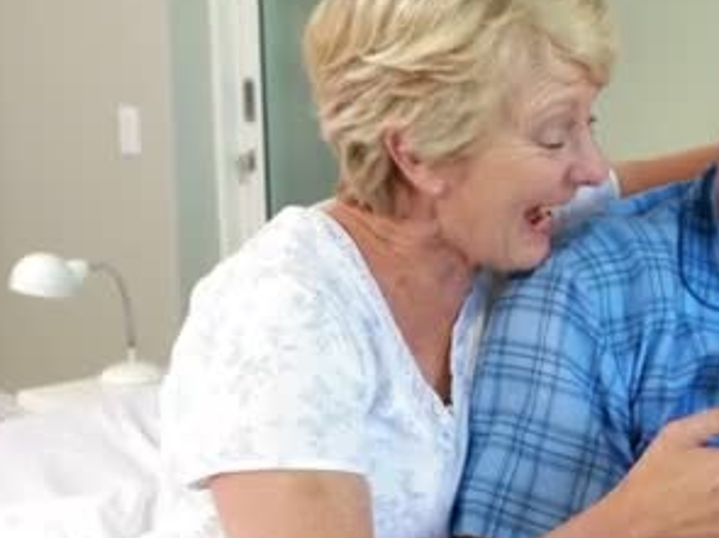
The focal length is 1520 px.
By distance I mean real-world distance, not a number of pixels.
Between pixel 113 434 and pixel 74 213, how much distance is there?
1929 mm

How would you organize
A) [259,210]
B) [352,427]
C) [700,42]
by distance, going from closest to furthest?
[352,427]
[700,42]
[259,210]

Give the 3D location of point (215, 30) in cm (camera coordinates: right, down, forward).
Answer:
(-34, -57, 370)

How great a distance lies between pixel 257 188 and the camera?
3720 millimetres

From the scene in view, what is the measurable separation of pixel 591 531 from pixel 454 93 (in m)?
0.34

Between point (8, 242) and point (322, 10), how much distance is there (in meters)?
3.29

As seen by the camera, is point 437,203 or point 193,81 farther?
point 193,81

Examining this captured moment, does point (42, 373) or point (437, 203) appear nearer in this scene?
point (437, 203)

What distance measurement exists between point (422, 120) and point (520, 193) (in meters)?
0.10

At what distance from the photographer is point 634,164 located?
1538 mm

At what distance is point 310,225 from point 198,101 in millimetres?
2628

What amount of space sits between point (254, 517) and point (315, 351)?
124 millimetres

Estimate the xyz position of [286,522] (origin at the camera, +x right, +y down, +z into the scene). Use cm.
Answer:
(-5, 17, 102)

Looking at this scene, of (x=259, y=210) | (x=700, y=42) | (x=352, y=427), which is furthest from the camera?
(x=259, y=210)

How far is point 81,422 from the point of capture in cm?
228

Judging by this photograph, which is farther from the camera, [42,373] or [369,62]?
[42,373]

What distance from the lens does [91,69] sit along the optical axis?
396 centimetres

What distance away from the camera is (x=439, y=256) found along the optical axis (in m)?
1.23

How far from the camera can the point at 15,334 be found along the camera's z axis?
4.37 m

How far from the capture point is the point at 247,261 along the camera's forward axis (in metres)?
1.14

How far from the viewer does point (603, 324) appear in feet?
4.03

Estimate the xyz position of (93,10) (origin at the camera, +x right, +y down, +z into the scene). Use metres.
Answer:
(-0.66, -0.64, 3.91)

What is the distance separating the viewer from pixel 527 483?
1170 millimetres
